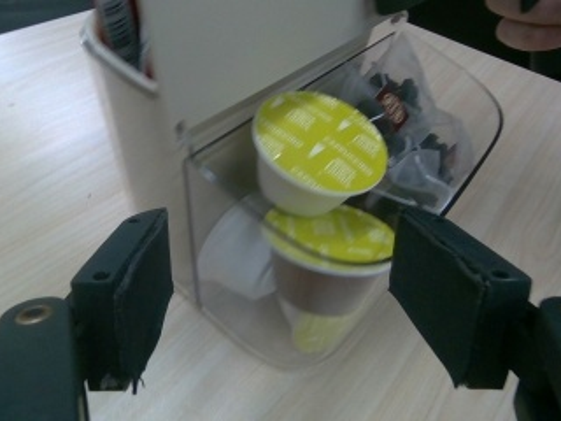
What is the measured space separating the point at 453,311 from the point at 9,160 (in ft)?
1.045

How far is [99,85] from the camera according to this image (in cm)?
35.4

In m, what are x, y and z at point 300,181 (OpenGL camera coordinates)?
(0.007, 0.010, -0.139)

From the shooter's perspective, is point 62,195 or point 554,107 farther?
point 554,107

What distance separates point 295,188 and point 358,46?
106mm

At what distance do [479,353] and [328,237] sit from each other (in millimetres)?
80

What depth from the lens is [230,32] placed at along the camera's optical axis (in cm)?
12.0

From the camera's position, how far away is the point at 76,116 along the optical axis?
319 mm

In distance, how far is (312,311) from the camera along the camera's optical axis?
0.513 feet

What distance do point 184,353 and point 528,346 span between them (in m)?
0.175

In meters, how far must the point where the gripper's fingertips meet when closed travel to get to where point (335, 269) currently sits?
0.030

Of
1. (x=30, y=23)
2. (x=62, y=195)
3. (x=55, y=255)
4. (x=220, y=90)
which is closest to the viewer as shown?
(x=220, y=90)

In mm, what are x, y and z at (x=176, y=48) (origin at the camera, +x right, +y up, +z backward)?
(-30, 47, -107)

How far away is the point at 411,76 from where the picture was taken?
0.715ft

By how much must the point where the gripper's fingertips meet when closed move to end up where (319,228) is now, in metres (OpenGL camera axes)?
(0.016, 0.000, -0.038)

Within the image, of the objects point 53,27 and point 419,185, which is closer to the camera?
point 419,185

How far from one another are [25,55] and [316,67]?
353 mm

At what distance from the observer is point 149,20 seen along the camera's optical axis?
0.318 ft

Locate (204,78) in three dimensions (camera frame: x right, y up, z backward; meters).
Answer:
(-0.025, 0.043, -0.121)

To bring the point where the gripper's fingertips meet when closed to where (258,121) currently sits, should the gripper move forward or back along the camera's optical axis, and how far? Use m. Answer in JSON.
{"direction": "forward", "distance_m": 0.041}

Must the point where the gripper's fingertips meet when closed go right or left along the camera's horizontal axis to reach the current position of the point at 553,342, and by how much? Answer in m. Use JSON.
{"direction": "right", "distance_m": 0.042}

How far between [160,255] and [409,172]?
0.423ft

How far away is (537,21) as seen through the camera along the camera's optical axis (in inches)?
8.37

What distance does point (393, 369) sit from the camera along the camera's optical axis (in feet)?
0.708

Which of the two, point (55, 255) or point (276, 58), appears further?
point (55, 255)

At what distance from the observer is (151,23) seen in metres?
0.098

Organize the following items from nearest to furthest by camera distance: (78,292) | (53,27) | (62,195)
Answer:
1. (78,292)
2. (62,195)
3. (53,27)
